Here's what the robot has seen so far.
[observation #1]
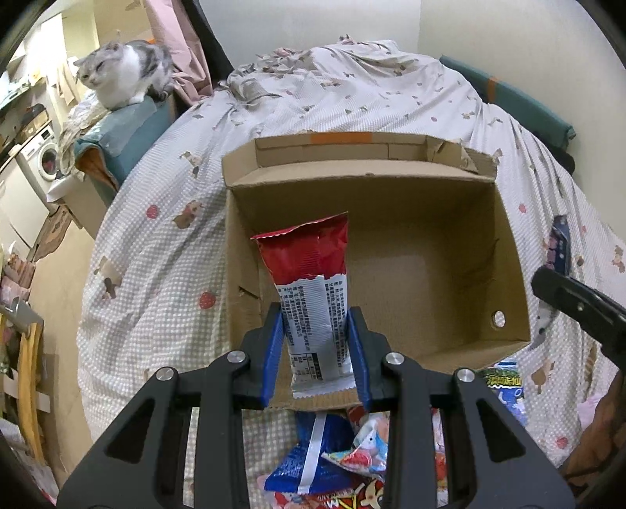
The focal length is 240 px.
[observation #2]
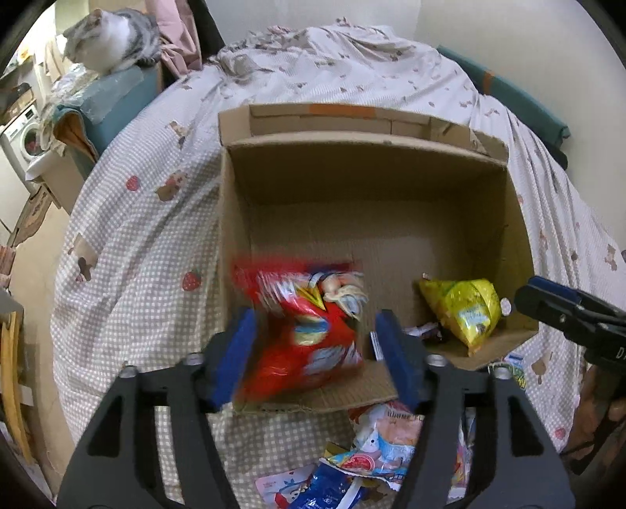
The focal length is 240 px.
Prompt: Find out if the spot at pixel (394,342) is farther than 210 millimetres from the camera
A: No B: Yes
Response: A

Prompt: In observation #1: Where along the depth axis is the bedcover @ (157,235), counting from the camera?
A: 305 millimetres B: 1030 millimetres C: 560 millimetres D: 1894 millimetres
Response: A

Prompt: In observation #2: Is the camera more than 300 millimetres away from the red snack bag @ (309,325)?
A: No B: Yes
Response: A

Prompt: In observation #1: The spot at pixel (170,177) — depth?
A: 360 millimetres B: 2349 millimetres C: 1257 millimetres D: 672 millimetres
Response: A

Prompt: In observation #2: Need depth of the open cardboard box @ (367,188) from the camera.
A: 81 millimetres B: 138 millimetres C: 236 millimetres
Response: C

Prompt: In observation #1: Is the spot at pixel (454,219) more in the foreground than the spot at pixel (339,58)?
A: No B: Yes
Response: B

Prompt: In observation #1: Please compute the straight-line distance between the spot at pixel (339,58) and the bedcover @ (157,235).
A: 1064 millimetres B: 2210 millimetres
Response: A

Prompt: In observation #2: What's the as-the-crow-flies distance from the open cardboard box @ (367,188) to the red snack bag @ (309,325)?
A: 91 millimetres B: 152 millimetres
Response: B

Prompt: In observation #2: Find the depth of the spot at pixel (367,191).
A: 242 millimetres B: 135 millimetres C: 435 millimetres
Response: A

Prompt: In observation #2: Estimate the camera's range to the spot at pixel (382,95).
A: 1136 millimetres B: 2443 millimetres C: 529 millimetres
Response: C

